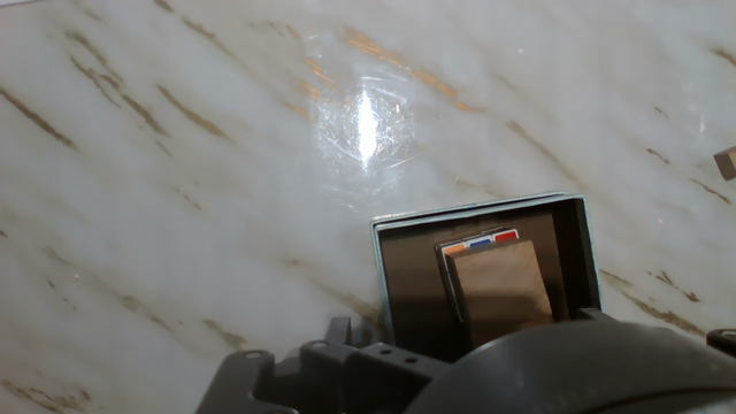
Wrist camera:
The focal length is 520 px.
| the spot at pixel (520,144) depth value | 16.8 inches. |
| the spot at pixel (9,237) camera distance | 16.8 inches. |
| Distance (the spot at pixel (200,171), the spot at pixel (9,237)) | 6.5 inches. |
| less depth (the spot at pixel (475,300) vs the spot at pixel (152,392)) | The spot at pixel (475,300). |
| the spot at pixel (438,253) range from camera | 15.7 inches. |
| the spot at pixel (363,28) depth (from camera) | 16.7 inches. |
| the spot at pixel (200,171) distance from viewpoint | 16.8 inches. |
| range the spot at pixel (363,28) to the spot at pixel (520,144) | 6.3 inches. |
